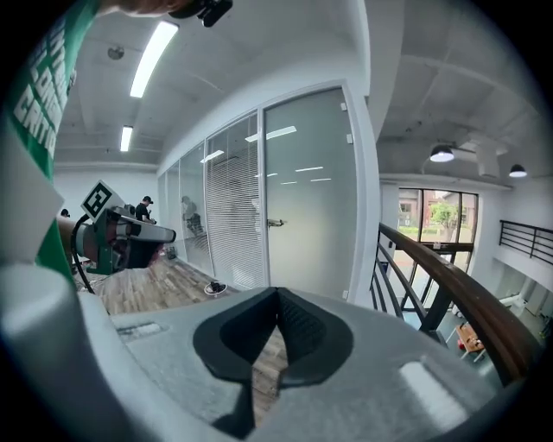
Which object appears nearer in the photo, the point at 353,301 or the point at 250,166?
the point at 353,301

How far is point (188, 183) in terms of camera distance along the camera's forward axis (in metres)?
2.039

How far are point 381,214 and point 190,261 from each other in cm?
497.0

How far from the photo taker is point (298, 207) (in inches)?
46.30

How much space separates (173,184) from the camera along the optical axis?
2434 mm

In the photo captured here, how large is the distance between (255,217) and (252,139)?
86.7 centimetres

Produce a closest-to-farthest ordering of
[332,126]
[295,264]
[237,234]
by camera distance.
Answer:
[332,126] → [295,264] → [237,234]

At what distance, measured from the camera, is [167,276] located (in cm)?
184.3

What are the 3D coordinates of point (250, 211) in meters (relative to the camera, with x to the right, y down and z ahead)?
(-0.311, -0.109, 1.413)

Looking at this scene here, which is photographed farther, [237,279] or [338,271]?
[237,279]

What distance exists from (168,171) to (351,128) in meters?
3.807

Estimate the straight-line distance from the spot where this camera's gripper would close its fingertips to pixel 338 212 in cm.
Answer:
103.7

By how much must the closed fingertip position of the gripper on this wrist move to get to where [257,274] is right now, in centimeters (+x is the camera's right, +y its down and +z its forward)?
(-23.8, 57.9, 137.8)

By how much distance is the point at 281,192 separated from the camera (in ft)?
4.073

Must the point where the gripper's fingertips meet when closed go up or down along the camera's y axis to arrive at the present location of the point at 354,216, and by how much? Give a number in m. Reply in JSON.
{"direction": "up", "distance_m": 0.090}

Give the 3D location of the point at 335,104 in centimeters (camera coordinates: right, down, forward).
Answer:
(50.4, -103.4, 87.3)

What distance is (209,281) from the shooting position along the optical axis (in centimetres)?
184.0

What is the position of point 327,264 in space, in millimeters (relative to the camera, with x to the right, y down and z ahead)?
(439, 389, 1095)

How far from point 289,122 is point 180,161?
2.401 metres

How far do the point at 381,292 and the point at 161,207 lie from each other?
16.296 ft

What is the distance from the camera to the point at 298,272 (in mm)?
1249

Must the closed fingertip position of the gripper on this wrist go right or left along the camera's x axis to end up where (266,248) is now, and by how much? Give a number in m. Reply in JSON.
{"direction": "left", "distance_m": 0.121}

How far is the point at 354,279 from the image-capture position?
0.958m

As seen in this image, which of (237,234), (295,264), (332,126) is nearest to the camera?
(332,126)

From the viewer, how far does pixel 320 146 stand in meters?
1.004

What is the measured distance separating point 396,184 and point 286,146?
3693mm

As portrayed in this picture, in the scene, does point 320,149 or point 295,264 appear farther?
point 295,264
